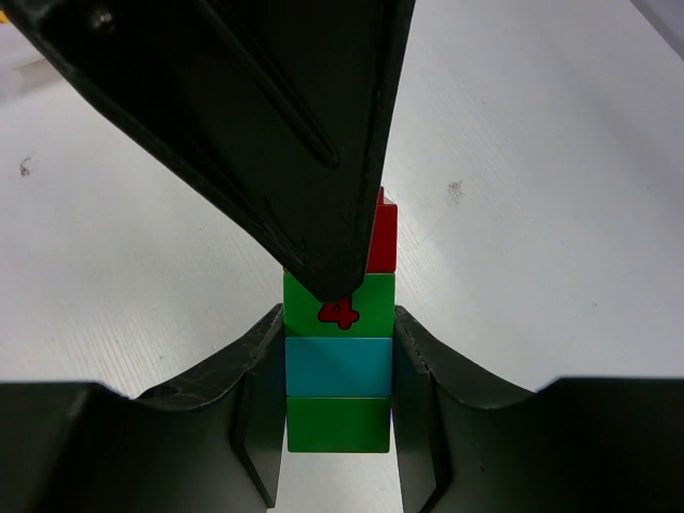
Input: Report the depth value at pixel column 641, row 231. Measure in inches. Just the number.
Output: 13.5
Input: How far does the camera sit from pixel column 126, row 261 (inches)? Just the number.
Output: 12.9
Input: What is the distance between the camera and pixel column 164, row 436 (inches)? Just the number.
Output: 1.9
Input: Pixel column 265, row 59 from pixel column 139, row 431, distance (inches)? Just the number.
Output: 2.5
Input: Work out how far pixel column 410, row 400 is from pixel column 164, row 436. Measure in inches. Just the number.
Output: 2.2
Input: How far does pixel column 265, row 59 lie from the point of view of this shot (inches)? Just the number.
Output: 3.0
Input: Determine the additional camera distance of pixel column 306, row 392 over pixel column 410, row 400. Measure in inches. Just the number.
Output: 1.4
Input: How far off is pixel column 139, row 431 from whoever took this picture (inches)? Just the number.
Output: 1.8
